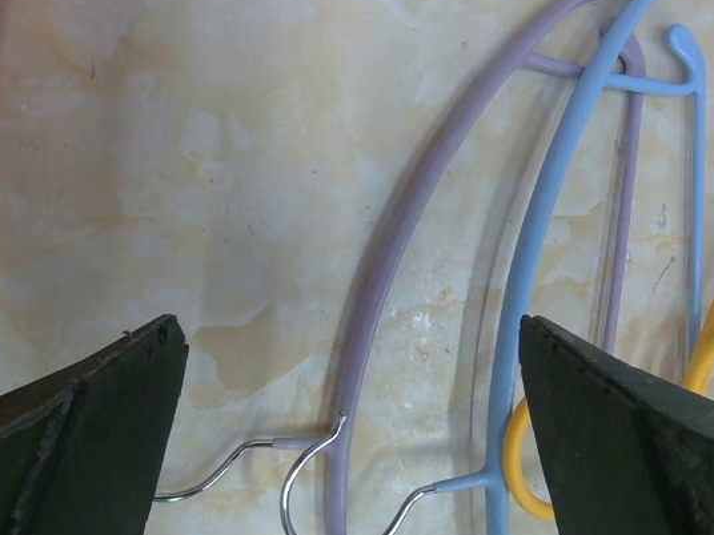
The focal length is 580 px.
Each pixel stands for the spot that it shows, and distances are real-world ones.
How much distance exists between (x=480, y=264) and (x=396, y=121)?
0.216 ft

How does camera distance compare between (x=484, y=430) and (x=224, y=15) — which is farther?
(x=484, y=430)

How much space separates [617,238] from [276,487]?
0.571ft

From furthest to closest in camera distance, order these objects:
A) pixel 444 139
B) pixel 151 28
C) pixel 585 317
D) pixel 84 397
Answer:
pixel 585 317 → pixel 444 139 → pixel 151 28 → pixel 84 397

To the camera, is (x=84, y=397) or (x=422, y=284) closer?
(x=84, y=397)

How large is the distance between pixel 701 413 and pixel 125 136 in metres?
0.182

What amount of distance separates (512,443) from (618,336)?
3.08 inches

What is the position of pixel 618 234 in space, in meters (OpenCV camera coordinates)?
(0.113, -0.014, 0.249)

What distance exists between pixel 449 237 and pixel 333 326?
0.058m

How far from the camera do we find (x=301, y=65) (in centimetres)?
20.9

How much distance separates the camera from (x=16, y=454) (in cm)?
7.5

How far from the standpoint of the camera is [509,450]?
21.4 cm

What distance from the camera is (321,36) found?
21.0cm

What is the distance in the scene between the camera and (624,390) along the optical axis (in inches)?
3.75

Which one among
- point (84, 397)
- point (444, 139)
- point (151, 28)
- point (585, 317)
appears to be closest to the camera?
point (84, 397)

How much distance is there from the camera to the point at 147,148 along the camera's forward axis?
0.643 feet

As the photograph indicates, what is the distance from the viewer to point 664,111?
25.3 cm

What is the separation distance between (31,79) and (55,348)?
0.089 m

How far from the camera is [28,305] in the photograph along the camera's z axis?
0.620ft

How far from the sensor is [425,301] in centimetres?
22.8

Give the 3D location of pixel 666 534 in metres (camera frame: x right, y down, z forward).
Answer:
(0.043, 0.037, 0.081)

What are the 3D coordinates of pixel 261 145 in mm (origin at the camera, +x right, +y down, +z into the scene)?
(-34, -44, 207)
